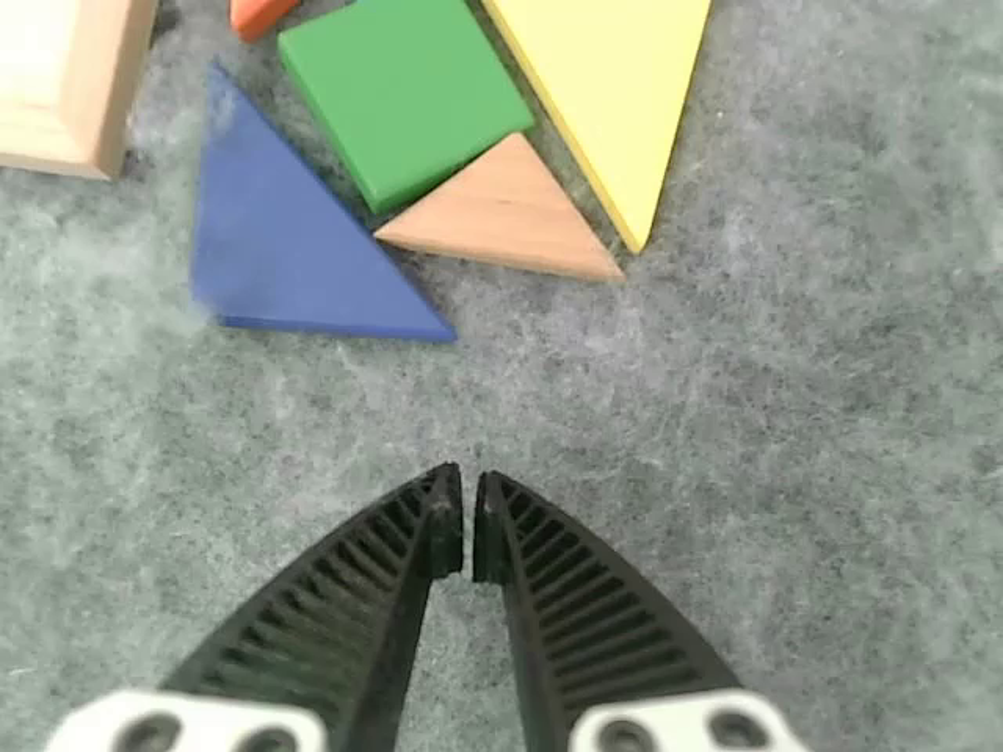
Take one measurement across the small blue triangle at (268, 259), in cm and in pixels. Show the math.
Actual size ≈ 3.0 cm
Edges: (211, 310), (336, 200)
Size in pixels = √((336 - 211)² + (310 - 200)²) = 167 px
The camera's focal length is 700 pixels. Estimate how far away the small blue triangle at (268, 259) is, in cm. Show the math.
Depth = focal length · actual size / size in pixels = 700 · 3.0 / 167 = 12.6 cm
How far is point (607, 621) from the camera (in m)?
0.09
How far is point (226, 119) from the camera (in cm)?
13.1
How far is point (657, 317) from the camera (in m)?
0.14
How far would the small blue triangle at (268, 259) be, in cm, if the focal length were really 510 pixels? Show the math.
Depth = focal length · actual size / size in pixels = 510 · 3.0 / 167 = 9.2 cm
